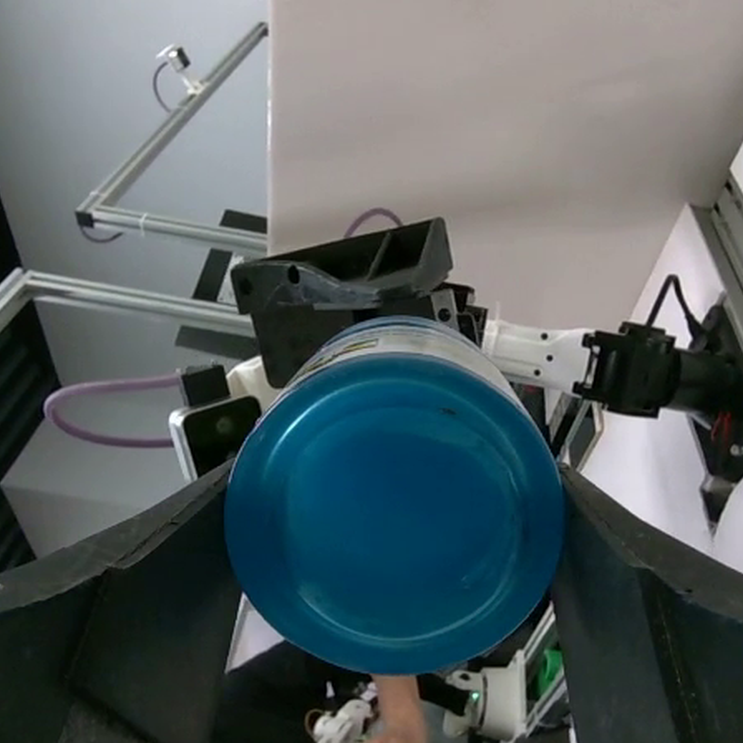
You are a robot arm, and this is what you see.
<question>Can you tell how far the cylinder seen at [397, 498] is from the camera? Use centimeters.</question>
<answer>11.6</answer>
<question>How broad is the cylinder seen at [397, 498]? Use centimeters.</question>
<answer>6.3</answer>
